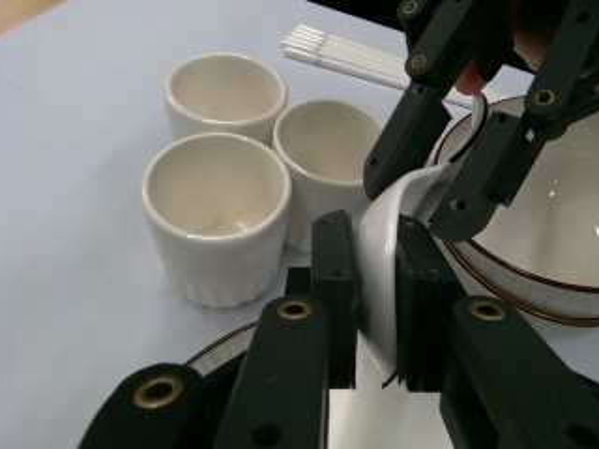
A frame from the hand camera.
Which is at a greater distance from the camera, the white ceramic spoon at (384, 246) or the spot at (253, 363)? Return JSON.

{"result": "white ceramic spoon at (384, 246)"}

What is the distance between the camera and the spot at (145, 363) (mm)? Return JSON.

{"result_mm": 193}

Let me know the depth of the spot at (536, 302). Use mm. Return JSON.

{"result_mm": 155}

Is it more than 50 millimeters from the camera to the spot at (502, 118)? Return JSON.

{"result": true}

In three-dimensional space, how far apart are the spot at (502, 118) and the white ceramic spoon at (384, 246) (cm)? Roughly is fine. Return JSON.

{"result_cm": 6}

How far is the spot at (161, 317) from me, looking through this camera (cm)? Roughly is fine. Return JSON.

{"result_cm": 21}

